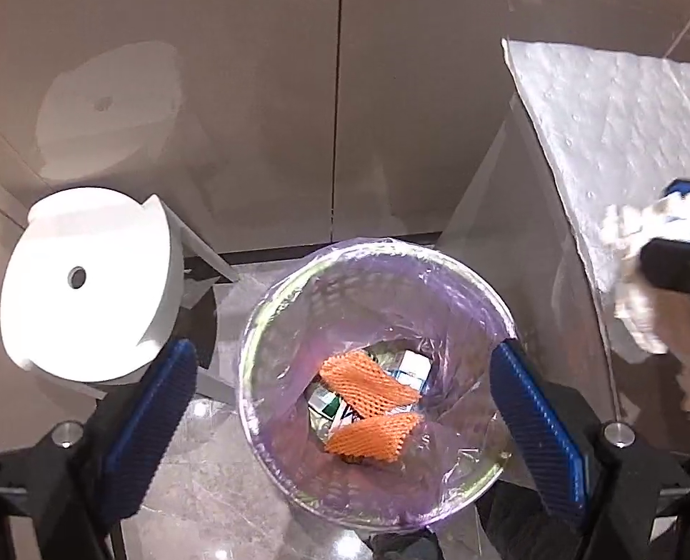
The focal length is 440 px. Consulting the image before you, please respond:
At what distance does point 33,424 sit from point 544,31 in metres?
0.909

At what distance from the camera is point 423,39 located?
0.406 metres

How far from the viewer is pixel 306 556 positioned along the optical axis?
31.79 inches

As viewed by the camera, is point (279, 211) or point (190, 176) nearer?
point (190, 176)

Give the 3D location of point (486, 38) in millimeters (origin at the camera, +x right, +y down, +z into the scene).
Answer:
(155, -258, 407)

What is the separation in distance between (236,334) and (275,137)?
0.527 m

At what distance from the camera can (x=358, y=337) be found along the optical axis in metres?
0.518

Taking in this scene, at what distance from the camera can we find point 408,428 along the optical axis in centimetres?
50.7

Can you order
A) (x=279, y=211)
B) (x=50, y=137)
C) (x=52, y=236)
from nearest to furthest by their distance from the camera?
(x=50, y=137)
(x=52, y=236)
(x=279, y=211)

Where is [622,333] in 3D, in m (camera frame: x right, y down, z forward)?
(0.175, 0.038, 0.237)

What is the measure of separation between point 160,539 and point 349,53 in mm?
997

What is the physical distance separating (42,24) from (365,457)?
60.7 centimetres

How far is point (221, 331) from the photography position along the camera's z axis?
94.9cm

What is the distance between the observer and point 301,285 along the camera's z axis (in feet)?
1.322

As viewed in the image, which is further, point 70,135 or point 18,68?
point 70,135

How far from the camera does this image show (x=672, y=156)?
283mm

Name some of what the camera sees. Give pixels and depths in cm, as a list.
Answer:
- white round stool (86, 285): 52.0 cm
- wad (672, 335): 11.8 cm
- round trash bin (272, 342): 39.7 cm

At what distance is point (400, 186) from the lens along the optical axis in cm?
71.5
